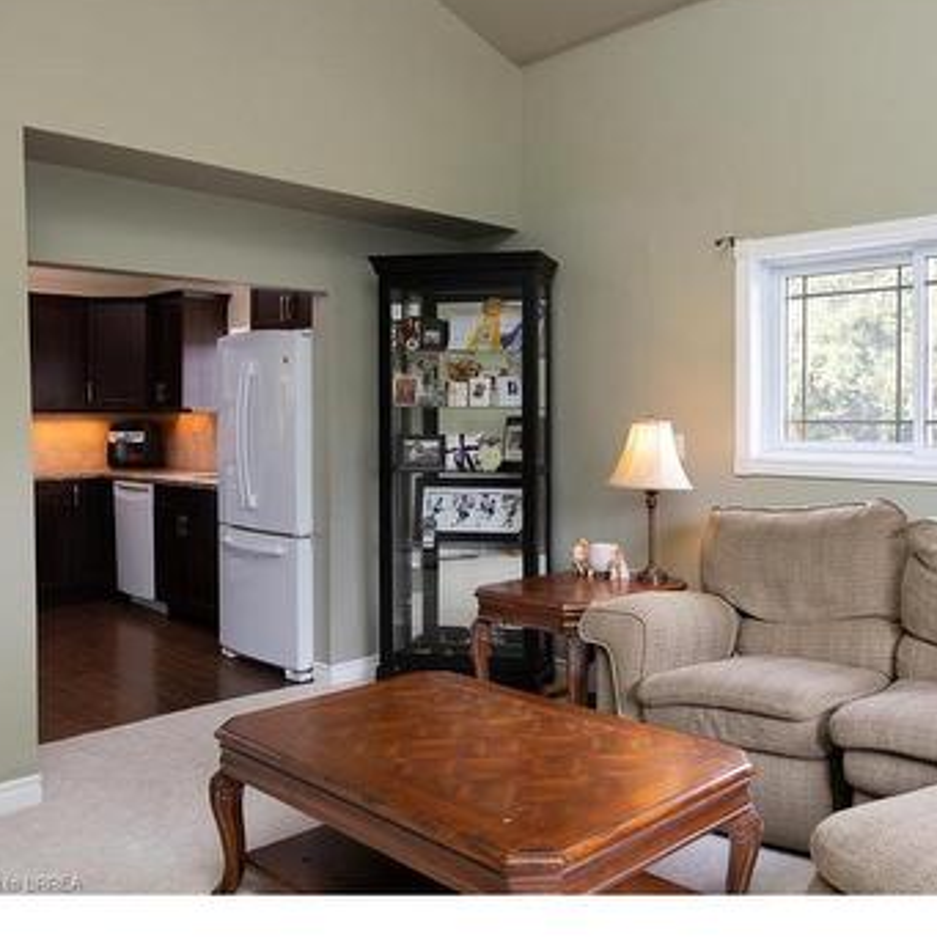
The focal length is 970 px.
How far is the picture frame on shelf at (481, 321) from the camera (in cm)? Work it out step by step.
Opposite edges: (443, 318), (522, 309)
Real size ≈ 37.0 cm
Size in pixels = sqrt((522 - 443)^2 + (318 - 309)^2) = 80 px
Depth = focal length * real size / size in pixels = 970 * 37.0 / 80 = 448.6 cm
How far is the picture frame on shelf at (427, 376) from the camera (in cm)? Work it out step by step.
Opposite edges: (424, 351), (430, 407)
Real size ≈ 26.2 cm
Size in pixels = sqrt((430 - 424)^2 + (407 - 351)^2) = 56 px
Depth = focal length * real size / size in pixels = 970 * 26.2 / 56 = 453.8 cm
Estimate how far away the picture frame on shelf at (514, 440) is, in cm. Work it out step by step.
Opposite edges: (513, 415), (512, 465)
Real size ≈ 23.1 cm
Size in pixels = sqrt((513 - 512)^2 + (465 - 415)^2) = 50 px
Depth = focal length * real size / size in pixels = 970 * 23.1 / 50 = 448.1 cm
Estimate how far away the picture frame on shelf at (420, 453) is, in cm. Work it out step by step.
Opposite edges: (401, 453), (444, 453)
Real size ≈ 20.2 cm
Size in pixels = 444 - 401 = 43 px
Depth = focal length * real size / size in pixels = 970 * 20.2 / 43 = 455.7 cm
